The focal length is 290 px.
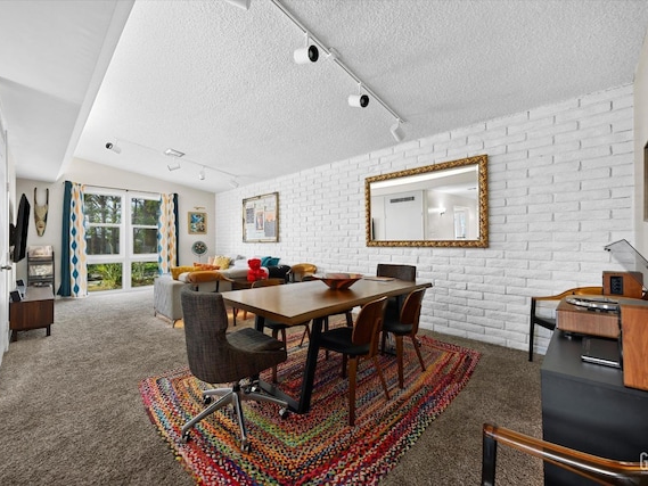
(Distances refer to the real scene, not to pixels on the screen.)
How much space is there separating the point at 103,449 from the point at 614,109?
442cm

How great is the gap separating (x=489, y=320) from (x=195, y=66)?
3962 millimetres

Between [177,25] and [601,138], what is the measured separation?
370 centimetres

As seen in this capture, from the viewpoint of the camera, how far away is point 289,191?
548 centimetres

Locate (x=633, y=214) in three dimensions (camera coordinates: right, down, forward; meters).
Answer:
(2.56, -0.24, 2.41)

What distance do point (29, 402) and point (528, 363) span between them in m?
4.01

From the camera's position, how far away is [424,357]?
2.77 m

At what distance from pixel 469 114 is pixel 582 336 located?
8.33 ft

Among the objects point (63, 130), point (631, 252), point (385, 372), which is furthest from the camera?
point (63, 130)

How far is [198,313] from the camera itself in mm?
1544

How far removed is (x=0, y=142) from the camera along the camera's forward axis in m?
2.73

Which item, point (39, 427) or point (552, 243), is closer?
point (39, 427)

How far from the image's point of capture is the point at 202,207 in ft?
25.3

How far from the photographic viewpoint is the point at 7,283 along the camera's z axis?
3.28m

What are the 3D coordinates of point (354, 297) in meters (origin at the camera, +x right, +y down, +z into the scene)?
(0.22, 0.39, 2.05)

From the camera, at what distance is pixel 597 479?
2.16 feet

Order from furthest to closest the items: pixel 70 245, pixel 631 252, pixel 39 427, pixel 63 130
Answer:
pixel 70 245 → pixel 63 130 → pixel 39 427 → pixel 631 252

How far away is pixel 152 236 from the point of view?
7087 mm

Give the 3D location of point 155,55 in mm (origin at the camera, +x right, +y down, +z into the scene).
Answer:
(-1575, -1755, 2659)

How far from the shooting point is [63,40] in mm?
1884

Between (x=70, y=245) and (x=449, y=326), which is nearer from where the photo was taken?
(x=449, y=326)

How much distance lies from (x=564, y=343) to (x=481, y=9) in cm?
199

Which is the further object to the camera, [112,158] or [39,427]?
[112,158]
